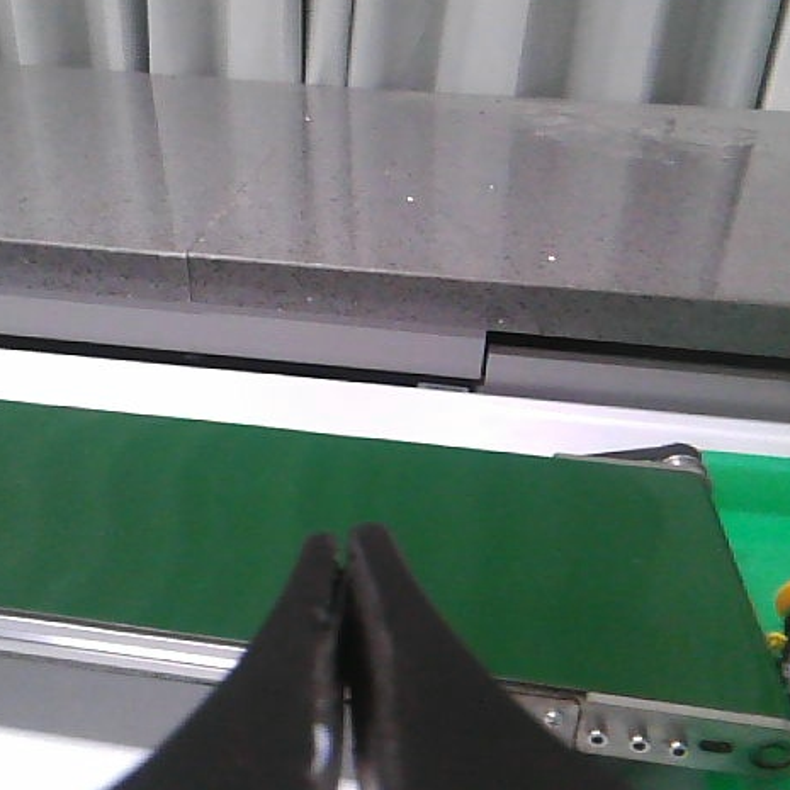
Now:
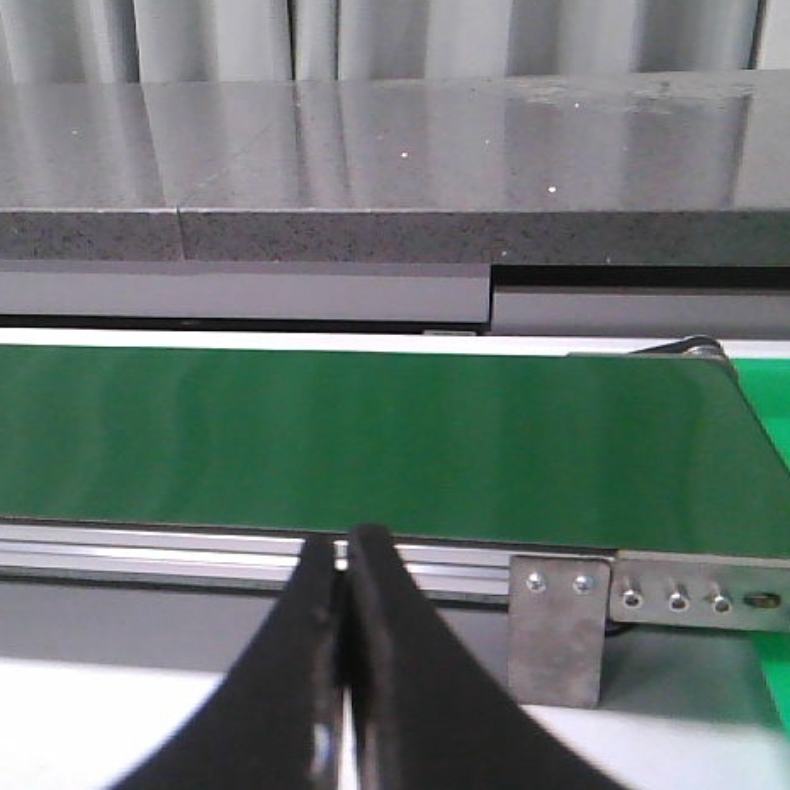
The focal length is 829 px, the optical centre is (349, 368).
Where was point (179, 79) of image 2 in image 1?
[189, 71]
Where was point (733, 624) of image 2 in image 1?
[689, 764]
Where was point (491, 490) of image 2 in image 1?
[475, 612]
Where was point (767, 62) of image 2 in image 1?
[775, 95]
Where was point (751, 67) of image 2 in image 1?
[759, 102]
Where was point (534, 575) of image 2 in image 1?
hidden
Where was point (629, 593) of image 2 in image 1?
[595, 733]
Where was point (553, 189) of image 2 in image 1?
[551, 257]
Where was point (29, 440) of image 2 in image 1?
[42, 520]
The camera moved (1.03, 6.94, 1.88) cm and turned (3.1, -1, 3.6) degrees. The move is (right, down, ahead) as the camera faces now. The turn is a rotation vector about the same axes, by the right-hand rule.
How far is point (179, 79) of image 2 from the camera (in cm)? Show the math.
Match in image 1: (189, 71)
Lens distortion: small
With the camera's turn undone = (189, 71) rotated by (-3.1, 1, -3.6) degrees = (190, 131)
Disparity in y = 131 - 79 = 52 px
Pixels from centre = 131 - 368 = -237 px
Depth = (focal length · move down - pixels from centre · move ahead) / disparity = (829 · 6.94 - (-237) · 1.88) / 52 = (5753.26 - (-445.56)) / 52 = 6198.82 / 52 = 119.2 cm
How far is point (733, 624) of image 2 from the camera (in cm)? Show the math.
Match in image 1: (689, 764)
Lens distortion: small
With the camera's turn undone = (689, 764) rotated by (-3.1, 1, -3.6) degrees = (742, 800)
Disparity in y = 800 - 624 = 176 px
Pixels from centre = 800 - 368 = 432 px
Depth = (focal length · move down - pixels from centre · move ahead) / disparity = (829 · 6.94 - 432 · 1.88) / 176 = (5753.26 - 812.16) / 176 = 4941.1 / 176 = 28.1 cm
